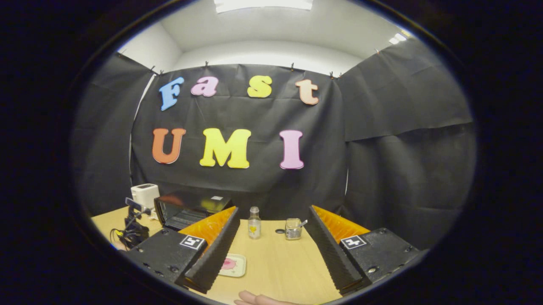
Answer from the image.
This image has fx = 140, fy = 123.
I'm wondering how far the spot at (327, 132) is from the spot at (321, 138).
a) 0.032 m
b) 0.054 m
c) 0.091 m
c) 0.091 m
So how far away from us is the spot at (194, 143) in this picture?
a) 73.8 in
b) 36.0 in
b) 36.0 in
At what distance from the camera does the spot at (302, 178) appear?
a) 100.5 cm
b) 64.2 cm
a) 100.5 cm
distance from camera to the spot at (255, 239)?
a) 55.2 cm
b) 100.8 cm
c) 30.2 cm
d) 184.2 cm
a) 55.2 cm
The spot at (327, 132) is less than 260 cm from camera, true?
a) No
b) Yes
b) Yes
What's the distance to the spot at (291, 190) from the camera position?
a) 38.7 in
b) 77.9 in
a) 38.7 in
